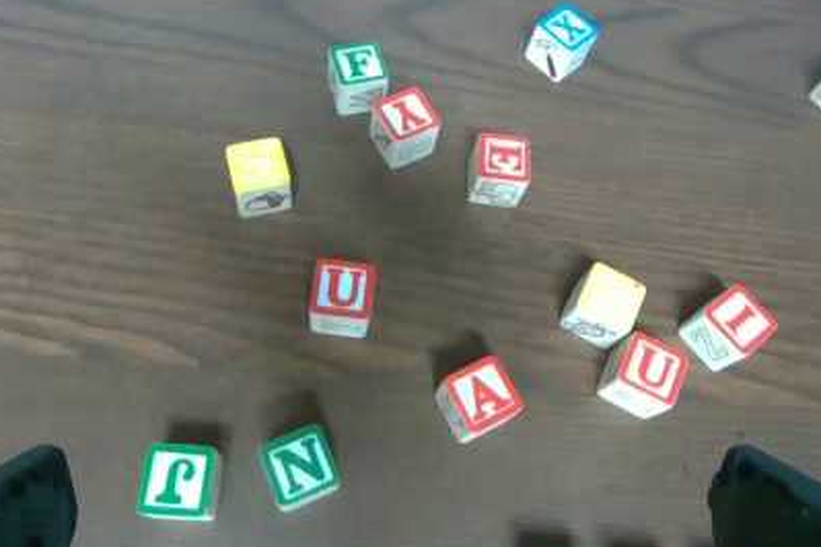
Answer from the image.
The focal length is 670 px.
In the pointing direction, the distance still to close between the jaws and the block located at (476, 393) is 18.6 centimeters.
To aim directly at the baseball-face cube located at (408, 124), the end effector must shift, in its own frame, down.
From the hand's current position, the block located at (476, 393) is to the right.
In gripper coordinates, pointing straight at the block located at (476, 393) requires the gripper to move down.
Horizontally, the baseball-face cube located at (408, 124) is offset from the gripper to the right.
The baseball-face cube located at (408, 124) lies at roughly 38.1 centimeters from the camera.
